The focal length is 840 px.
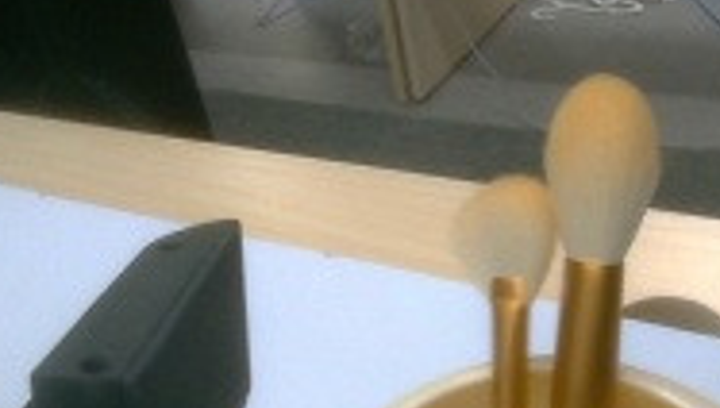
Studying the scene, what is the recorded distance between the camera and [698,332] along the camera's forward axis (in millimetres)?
317

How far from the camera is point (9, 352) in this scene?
0.382m

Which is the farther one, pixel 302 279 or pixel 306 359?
pixel 302 279

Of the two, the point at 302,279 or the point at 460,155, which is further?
the point at 460,155

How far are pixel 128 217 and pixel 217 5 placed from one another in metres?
2.286

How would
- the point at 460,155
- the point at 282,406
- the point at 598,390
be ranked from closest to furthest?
the point at 598,390
the point at 282,406
the point at 460,155

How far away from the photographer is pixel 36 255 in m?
0.442

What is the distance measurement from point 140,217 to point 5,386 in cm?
11.9

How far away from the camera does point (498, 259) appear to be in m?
0.176

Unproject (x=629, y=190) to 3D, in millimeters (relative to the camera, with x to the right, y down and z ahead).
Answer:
(53, -3, 160)

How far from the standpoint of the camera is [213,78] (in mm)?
2219

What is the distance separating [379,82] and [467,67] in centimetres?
21.4

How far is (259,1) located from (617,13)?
108.4 centimetres

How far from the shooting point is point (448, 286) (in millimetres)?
360

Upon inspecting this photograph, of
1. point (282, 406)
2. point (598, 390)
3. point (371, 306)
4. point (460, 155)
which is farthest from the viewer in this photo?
point (460, 155)

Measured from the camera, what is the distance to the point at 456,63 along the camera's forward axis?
1982mm

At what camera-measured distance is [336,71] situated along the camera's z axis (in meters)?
2.108

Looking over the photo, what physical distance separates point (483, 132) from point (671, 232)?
138.3 centimetres

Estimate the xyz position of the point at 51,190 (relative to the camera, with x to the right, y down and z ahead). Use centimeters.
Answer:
(-18.8, -0.8, 52.9)

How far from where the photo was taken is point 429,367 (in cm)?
32.2

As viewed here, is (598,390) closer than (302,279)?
Yes

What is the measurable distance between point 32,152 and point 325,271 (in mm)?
292

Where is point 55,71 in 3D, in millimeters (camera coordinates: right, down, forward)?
(-541, -237, 1544)
